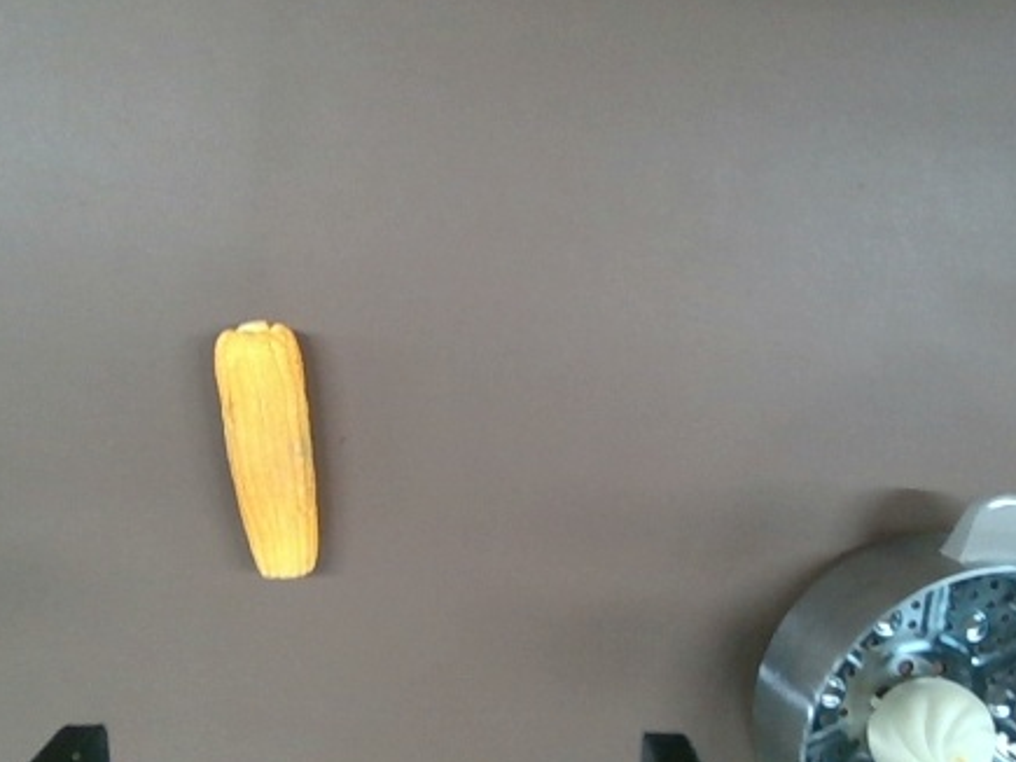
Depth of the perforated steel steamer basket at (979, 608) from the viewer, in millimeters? 609 mm
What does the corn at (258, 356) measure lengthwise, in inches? 6.1 in
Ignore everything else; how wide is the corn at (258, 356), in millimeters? 48 mm
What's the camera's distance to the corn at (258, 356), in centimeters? 51.9 cm
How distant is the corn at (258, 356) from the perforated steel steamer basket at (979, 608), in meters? 0.507 m
